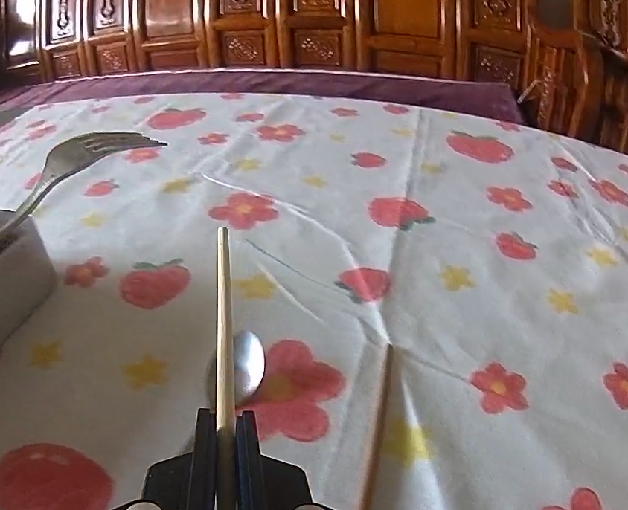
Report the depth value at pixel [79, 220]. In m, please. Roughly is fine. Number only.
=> 0.37
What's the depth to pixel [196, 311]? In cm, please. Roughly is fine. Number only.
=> 28
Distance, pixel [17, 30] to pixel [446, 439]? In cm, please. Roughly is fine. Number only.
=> 198
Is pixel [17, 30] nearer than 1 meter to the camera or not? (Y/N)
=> N
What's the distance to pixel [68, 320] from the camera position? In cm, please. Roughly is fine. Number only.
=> 27
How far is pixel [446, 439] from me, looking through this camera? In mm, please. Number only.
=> 208
